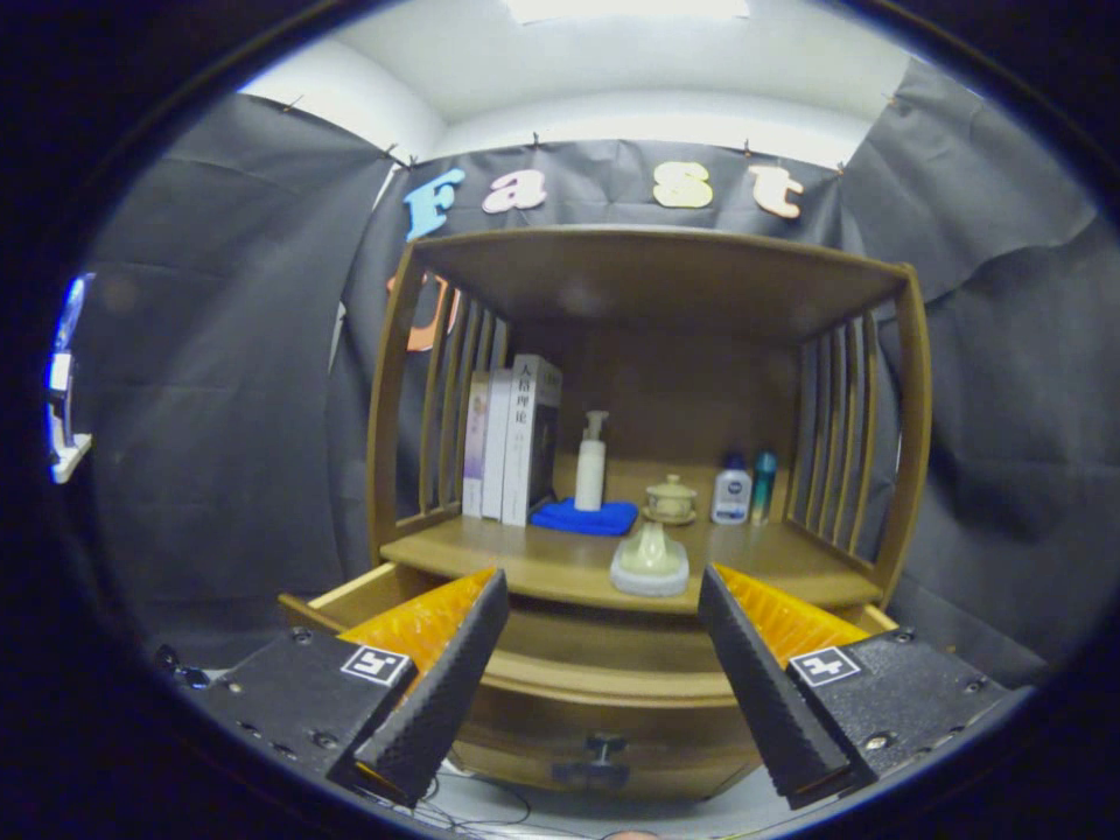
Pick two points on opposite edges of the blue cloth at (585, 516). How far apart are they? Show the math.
Actual span ~ 14.5 cm
Edges: (535, 513), (635, 520)
Apparent span = sqrt((635 - 535)**2 + (520 - 513)**2) = 100 px
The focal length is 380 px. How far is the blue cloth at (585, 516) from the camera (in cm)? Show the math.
Depth = focal length * actual span / apparent span = 380 * 14.5 / 100 = 55.1 cm
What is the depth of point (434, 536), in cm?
40.3
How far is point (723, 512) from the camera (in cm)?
59.2
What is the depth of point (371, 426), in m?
0.314
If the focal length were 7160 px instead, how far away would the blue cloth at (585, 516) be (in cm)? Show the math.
Depth = focal length * actual span / apparent span = 7160 * 14.5 / 100 = 1038.2 cm
